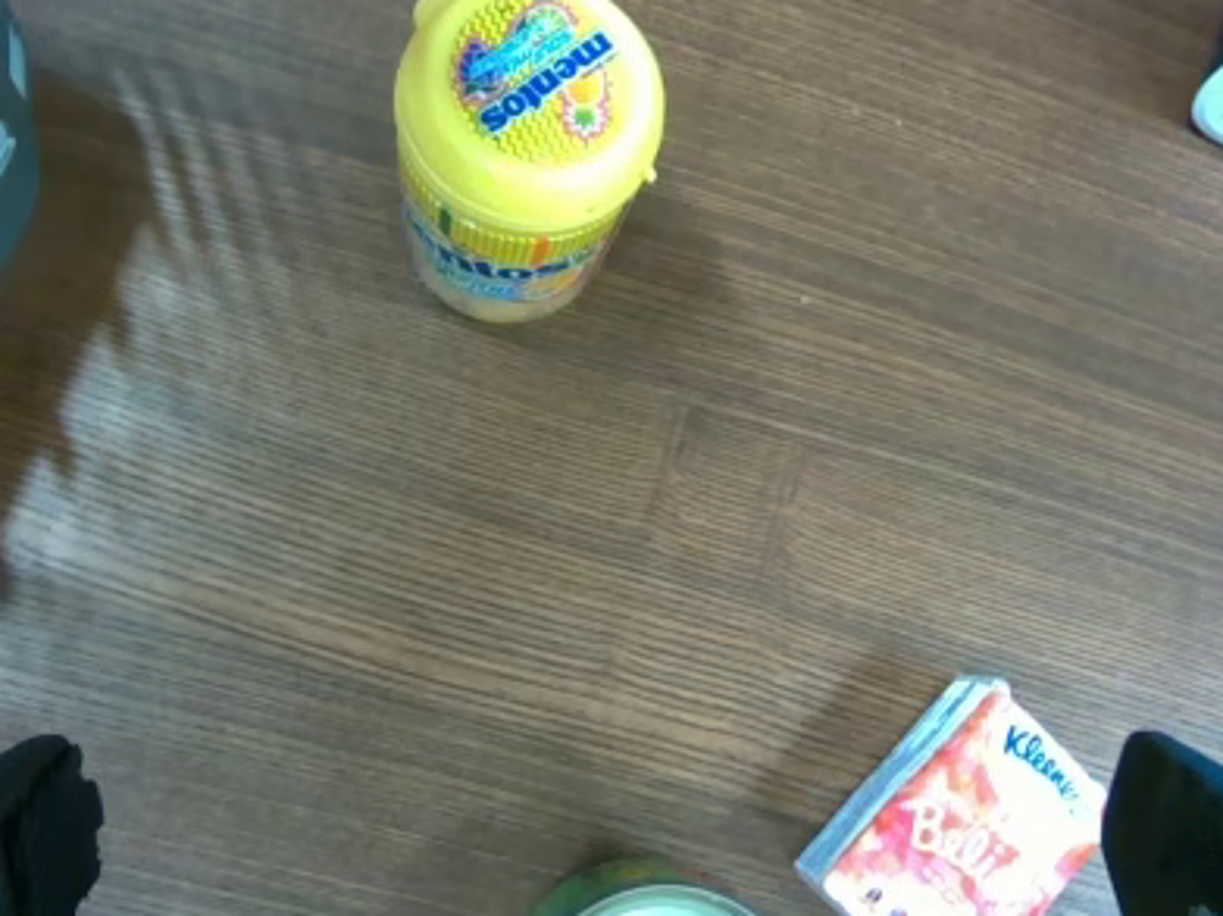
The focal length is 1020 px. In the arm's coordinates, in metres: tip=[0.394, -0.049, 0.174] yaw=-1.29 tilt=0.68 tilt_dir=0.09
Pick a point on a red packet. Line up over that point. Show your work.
Red packet: at (946, 858)
Where the gripper would land: (487, 696)
Offset right in the picture ≈ 0.115 m
Offset up in the picture ≈ -0.037 m
Picture right, in the arm's axes = (cos(yaw), sin(yaw)) = (cos(-1.29), sin(-1.29)) = (0.277, -0.961)
Picture up, in the arm's axes = (-sin(yaw), cos(yaw)) = (0.961, 0.277)
Move = offset right · picture right + offset up · picture up = 0.115 · (0.277, -0.961) + (-0.037) · (0.961, 0.277) = (-0.004, -0.121) m
Target = tip + move = (0.394, -0.049) + (-0.004, -0.121) = (0.390, -0.170) m
Distance to move = √((-0.004)² + (-0.121)²) = 0.121 m
Lined up to begin with (within 0.02 m)? 0.121 ≥ 0.02, so no
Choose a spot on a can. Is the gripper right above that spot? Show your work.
Can: at (527, 89)
Where the gripper would land: (487, 696)
Offset right in the picture ≈ -0.002 m
Offset up in the picture ≈ 0.124 m
Picture right, in the arm's axes = (cos(yaw), sin(yaw)) = (cos(-1.29), sin(-1.29)) = (0.277, -0.961)
Picture up, in the arm's axes = (-sin(yaw), cos(yaw)) = (0.961, 0.277)
Move = offset right · picture right + offset up · picture up = -0.002 · (0.277, -0.961) + 0.124 · (0.961, 0.277) = (0.119, 0.036) m
Target = tip + move = (0.394, -0.049) + (0.119, 0.036) = (0.513, -0.013) m
Distance to move = √(0.119² + 0.036²) = 0.124 m
Lined up (within 0.02 m)? 0.124 ≥ 0.02, so no
